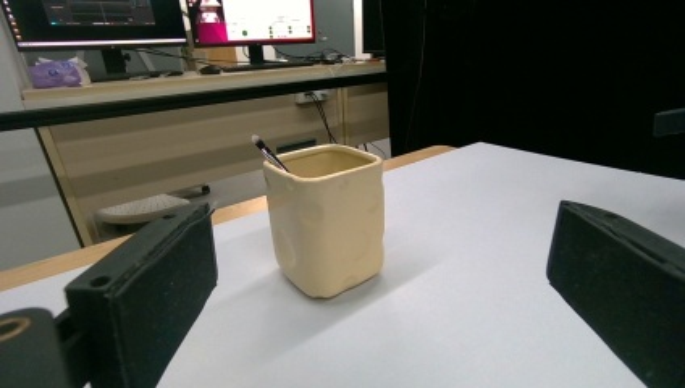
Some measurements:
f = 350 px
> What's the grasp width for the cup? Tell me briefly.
The width of the cup is 9.5 cm.
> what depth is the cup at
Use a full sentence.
The distance between the camera and the cup comes out to 26.1 cm.
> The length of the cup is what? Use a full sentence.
In the real world, the longest dimension of the cup is about 13.6 cm.
